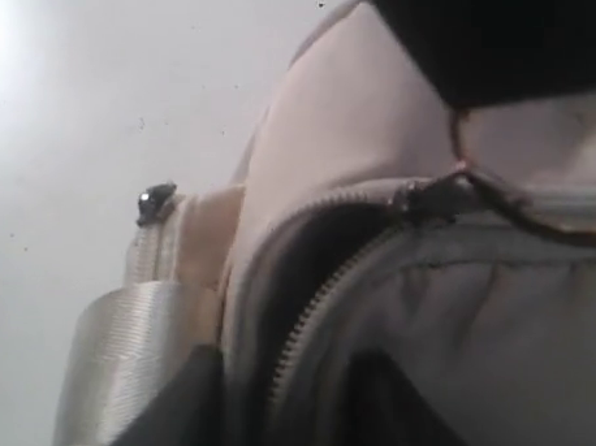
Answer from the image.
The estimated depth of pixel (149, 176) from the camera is 380mm.
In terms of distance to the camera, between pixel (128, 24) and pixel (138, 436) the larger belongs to pixel (128, 24).
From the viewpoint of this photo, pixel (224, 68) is 432mm away.
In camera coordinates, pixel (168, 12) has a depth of 474mm.
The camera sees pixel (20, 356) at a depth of 317mm.
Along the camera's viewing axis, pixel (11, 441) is 292mm out.
